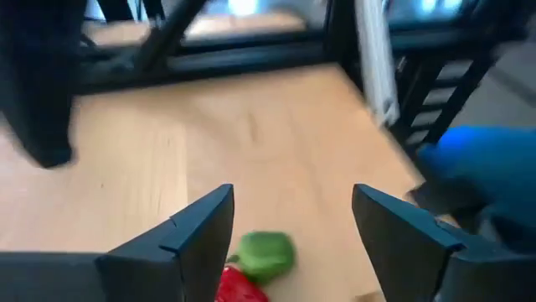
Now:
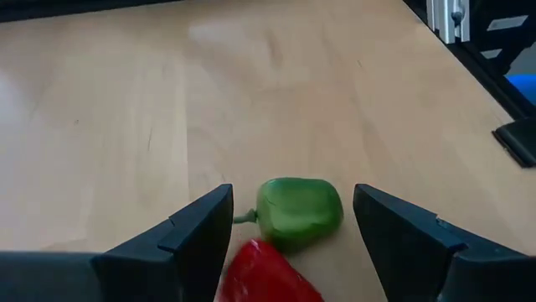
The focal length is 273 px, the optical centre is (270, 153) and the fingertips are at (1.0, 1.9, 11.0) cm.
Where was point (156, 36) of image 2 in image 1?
[164, 112]
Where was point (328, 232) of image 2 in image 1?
[285, 270]
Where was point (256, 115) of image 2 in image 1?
[239, 180]
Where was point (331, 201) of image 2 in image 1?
[287, 247]
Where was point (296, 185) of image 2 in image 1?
[263, 236]
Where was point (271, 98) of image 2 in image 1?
[250, 167]
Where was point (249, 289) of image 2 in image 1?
out of view
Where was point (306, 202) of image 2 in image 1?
[270, 247]
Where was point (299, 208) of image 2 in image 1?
[266, 252]
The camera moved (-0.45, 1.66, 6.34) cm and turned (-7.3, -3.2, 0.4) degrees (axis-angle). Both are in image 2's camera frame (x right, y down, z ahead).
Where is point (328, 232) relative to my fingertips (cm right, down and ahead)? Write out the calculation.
In image 1: (285, 270)
Lens distortion: small
Without the rotation = (285, 270) rotated by (7.3, 3.2, -0.4) degrees = (300, 231)
Shift in x = 300 - 328 = -28 px
Pixels from centre = 300 - 270 = 30 px
Depth = (focal length * move right - pixels from centre * move ahead) / shift = (273 * (-0.45) - 30 * 6.34) / (-28) = (-122.85 - 190.2) / (-28) = -313.05 / (-28) = 11.2 cm
Right of the camera = (x - centre x) * depth / focal length = (328 - 270) * 11.2 / 273 = 2.4 cm
Down from the camera = (y - centre y) * depth / focal length = (232 - 153) * 11.2 / 273 = 3.2 cm
From the fingertips = (right, down, depth) - fingertips = (2.4, 3.2, 11.2) - (1.0, 1.9, 11.0) = (1.4, 1.3, 0.2) cm
Between the fingers? maybe
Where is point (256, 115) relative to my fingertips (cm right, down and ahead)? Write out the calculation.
In image 1: (239, 180)
Lens distortion: small
Without the rotation = (239, 180) rotated by (7.3, 3.2, -0.4) degrees = (255, 145)
Shift in y = 145 - 115 = 30 px
Pixels from centre = 145 - 153 = -8 px
Depth = (focal length * move down - pixels from centre * move ahead) / shift = (273 * 1.66 - (-8) * 6.34) / 30 = (453.18 - (-50.72)) / 30 = 503.9 / 30 = 16.8 cm
Right of the camera = (x - centre x) * depth / focal length = (256 - 270) * 16.8 / 273 = -0.9 cm
Down from the camera = (y - centre y) * depth / focal length = (115 - 153) * 16.8 / 273 = -2.3 cm
From the fingertips = (right, down, depth) - fingertips = (-0.9, -2.3, 16.8) - (1.0, 1.9, 11.0) = (-1.9, -4.2, 5.8) cm
Between the fingers? no
